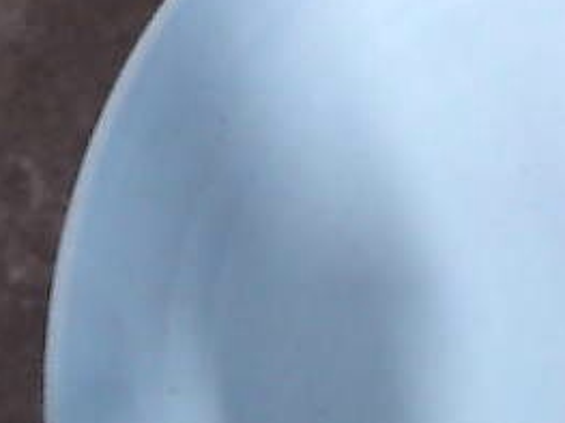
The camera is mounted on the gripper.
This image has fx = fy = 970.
The spot at pixel 501,366 appears at a camera distance of 0.16 meters.
The distance from the camera to the spot at pixel 563,3 comes out to 0.18 meters.
The segment joining the spot at pixel 512,3 and the spot at pixel 548,256 has a length of 0.04 meters.
Seen from the camera, the spot at pixel 80,31 lies at a depth of 0.17 meters.
